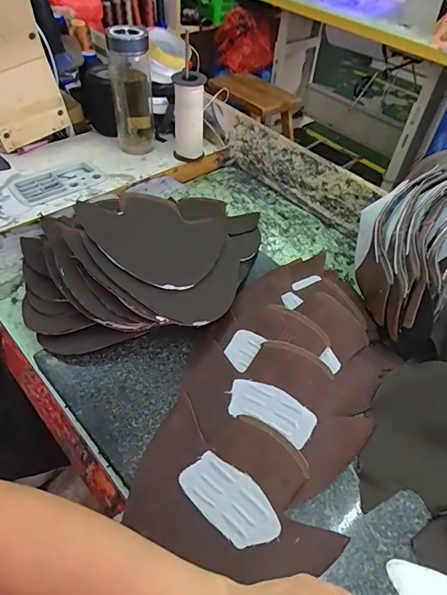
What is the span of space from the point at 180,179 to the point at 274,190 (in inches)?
7.10

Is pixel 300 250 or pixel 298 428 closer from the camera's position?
pixel 298 428

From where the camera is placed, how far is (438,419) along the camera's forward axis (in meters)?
0.422

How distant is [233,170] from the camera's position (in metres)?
0.808

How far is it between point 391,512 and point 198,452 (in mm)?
190

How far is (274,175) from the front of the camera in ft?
2.482

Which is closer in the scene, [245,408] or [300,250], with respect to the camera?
[245,408]

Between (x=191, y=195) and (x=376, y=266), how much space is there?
36.5 cm

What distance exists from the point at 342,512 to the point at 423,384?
16.5cm

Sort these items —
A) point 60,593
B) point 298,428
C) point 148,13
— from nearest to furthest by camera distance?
point 60,593
point 298,428
point 148,13

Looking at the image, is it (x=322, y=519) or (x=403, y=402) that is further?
(x=403, y=402)

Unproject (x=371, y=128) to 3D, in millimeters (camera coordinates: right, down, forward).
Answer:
(694, -791, 1891)

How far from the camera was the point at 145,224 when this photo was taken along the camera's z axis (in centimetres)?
54.0

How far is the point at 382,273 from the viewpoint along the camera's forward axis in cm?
51.0

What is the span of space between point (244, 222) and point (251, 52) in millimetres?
1480

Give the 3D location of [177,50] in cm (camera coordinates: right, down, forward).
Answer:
(-8.7, -47.1, 76.7)

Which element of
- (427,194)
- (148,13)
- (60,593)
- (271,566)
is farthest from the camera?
(148,13)

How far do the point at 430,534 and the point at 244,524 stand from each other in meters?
0.169

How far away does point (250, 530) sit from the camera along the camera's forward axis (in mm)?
355

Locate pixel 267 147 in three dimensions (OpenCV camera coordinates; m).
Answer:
(0.079, -0.272, 0.730)

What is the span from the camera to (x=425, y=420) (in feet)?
1.395

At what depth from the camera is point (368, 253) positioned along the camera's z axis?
21.08 inches

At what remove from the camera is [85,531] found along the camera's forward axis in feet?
0.971
